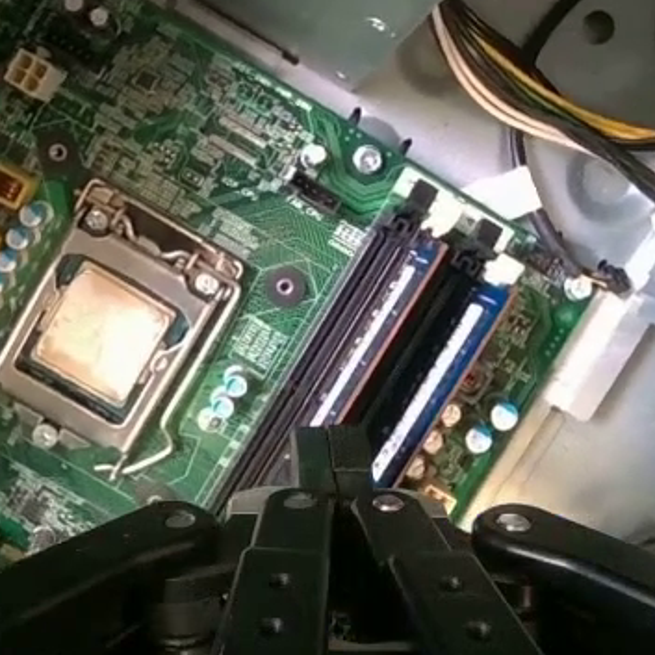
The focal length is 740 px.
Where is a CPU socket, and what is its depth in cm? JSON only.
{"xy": [134, 301], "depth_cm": 20.7}
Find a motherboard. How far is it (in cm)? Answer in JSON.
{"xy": [49, 275], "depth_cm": 20.6}
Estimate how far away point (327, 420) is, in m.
0.19
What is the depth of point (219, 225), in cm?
21.0
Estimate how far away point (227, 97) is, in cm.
20.8
